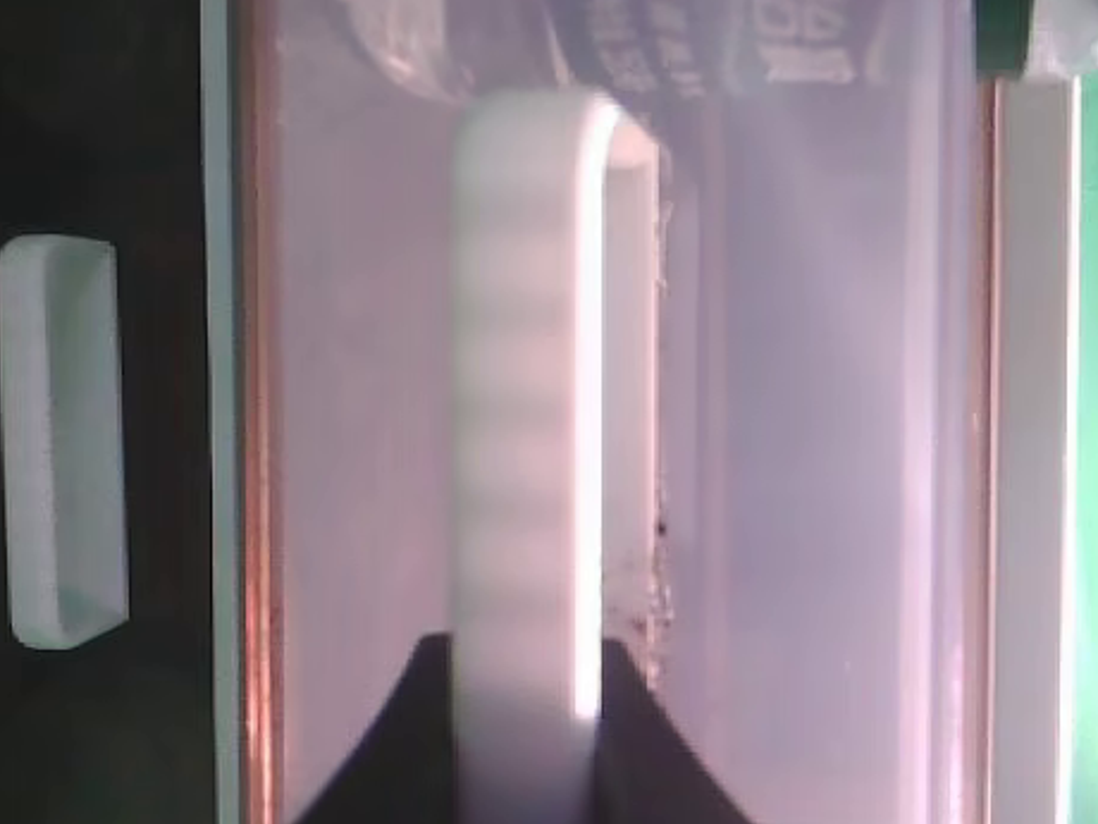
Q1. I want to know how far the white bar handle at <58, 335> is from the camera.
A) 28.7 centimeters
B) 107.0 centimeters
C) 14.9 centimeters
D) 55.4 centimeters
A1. A)

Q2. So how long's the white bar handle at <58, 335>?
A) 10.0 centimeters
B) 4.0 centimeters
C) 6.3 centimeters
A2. A)

